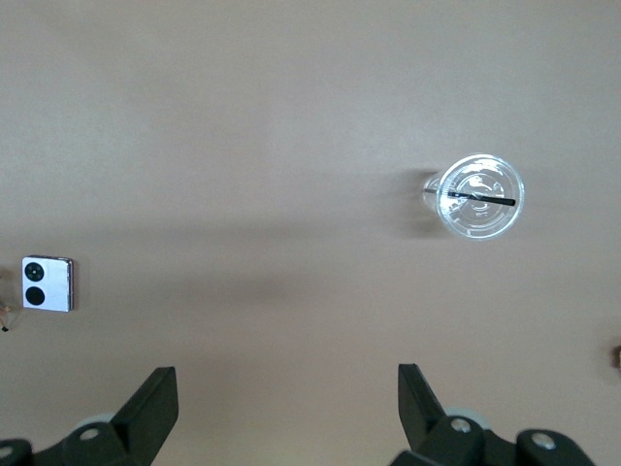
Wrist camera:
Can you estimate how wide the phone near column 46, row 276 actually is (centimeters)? Approx. 7.9 cm.
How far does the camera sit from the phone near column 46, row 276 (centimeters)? Approx. 59.1 cm.
